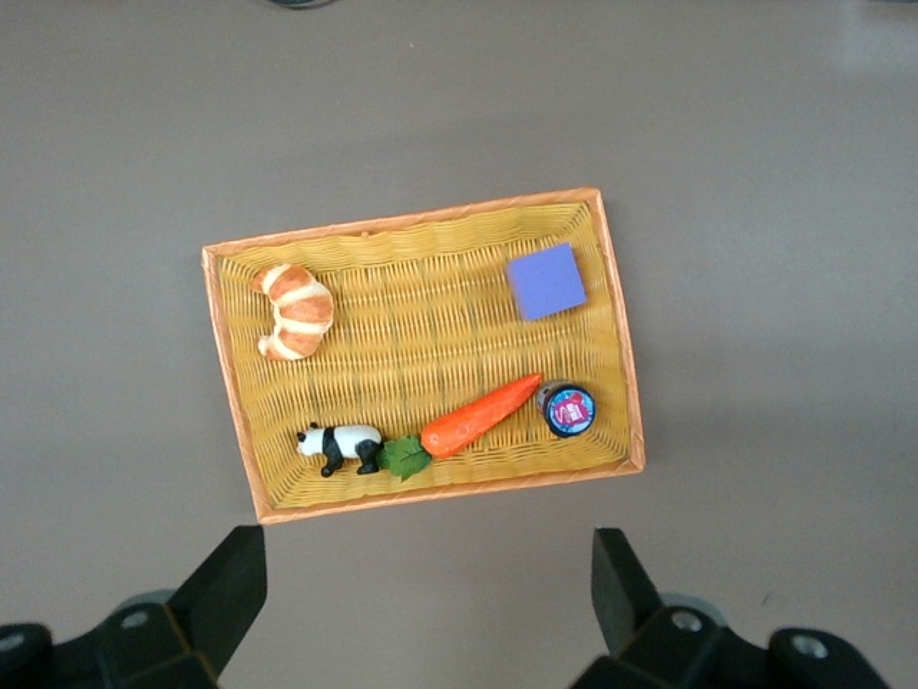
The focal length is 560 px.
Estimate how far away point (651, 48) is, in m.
0.586
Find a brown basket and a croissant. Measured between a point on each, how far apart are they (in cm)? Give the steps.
Brown basket: pixel (428, 333), depth ≈ 60.2 cm
Croissant: pixel (304, 307), depth ≈ 55.5 cm
Gap in the image plane ≈ 12.3 cm
Depth gap = 60.2 − 55.5 = 4.7 cm
Distance = √(gap in the image plane² + depth gap²) = √(12.3² + 4.7²) = 13.2 cm
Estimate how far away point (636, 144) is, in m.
0.592
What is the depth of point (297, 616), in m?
0.626
